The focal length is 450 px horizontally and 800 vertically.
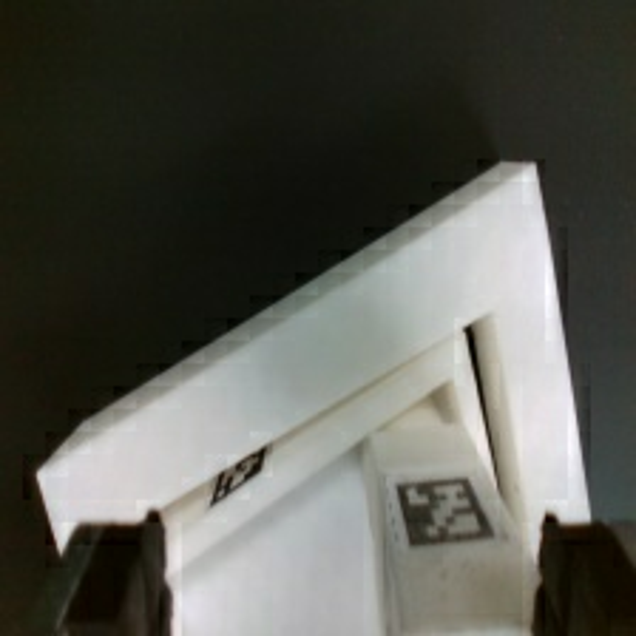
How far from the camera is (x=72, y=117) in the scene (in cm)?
16.1

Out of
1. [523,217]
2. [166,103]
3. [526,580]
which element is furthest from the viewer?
[166,103]

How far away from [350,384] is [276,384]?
0.078 ft

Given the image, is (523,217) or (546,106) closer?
(523,217)

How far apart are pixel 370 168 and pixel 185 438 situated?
0.271 feet

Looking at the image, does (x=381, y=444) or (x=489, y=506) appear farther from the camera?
(x=381, y=444)

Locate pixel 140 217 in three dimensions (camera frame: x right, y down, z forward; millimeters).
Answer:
(-66, -20, 164)

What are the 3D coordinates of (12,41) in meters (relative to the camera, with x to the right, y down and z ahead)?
(-0.109, -0.054, 0.158)

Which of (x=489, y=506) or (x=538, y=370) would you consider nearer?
(x=489, y=506)

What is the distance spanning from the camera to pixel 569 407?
14.9 cm

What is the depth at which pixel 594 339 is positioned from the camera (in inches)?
6.66

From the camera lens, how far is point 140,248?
165mm

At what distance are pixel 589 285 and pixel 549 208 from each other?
0.90 inches

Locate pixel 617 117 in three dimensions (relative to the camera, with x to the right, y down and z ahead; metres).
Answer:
(0.106, -0.039, 0.161)

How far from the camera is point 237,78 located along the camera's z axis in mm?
159

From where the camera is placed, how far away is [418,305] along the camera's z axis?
0.463ft

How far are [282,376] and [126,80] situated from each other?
0.270ft

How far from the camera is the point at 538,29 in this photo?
0.158m

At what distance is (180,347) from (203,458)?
0.033 m

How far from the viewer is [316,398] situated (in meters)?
0.145

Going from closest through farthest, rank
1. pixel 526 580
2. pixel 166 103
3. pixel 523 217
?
pixel 526 580 < pixel 523 217 < pixel 166 103

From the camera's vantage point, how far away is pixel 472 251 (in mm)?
139
